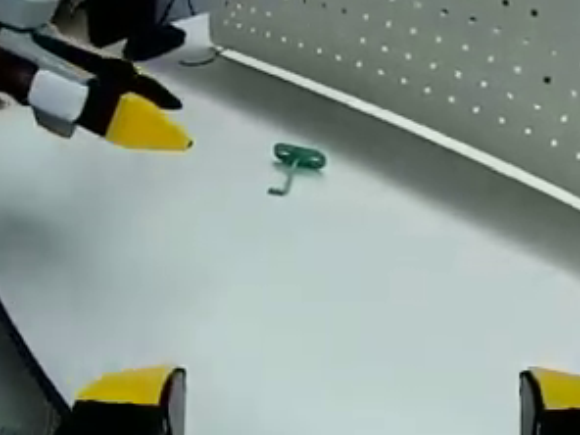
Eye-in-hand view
Ranking the white table located at column 479, row 345 and pixel column 377, row 187 by depth, the farther comes out as pixel column 377, row 187.
The hook located at column 294, row 163 sits 34.2 centimeters from the camera.
The depth of pixel column 492, row 0 is 26.9 centimeters.
